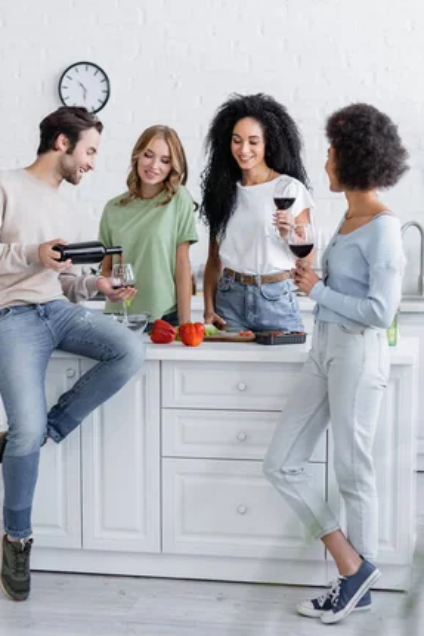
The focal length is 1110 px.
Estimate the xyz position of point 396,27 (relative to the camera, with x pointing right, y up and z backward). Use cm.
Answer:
(89, 141, -541)

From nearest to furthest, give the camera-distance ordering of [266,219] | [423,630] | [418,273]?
[423,630]
[266,219]
[418,273]

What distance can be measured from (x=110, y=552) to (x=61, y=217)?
43.6 inches

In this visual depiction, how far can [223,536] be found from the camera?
3.51m

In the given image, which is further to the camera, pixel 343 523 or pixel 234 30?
pixel 234 30

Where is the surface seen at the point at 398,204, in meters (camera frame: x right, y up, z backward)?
(0.92, 0.56, -5.50)

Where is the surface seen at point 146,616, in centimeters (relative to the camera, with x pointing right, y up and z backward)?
(-19, -89, -329)

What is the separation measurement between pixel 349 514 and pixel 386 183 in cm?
96

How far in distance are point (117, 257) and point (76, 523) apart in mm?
908

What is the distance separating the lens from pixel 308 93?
550 cm

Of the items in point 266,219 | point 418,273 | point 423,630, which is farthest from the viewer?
point 418,273

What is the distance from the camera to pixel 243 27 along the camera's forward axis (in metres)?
5.55

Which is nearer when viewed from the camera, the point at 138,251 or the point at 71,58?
the point at 138,251

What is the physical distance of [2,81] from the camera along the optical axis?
5791 mm

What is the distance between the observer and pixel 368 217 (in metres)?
3.09

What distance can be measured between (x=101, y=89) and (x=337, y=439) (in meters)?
3.10

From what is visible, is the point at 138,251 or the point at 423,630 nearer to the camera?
the point at 423,630

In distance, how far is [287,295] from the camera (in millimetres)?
3802

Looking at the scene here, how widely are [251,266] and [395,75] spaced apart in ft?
6.82

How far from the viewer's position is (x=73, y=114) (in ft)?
11.5

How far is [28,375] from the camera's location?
3.33m

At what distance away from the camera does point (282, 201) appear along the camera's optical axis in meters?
3.39

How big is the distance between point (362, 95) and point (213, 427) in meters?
2.54
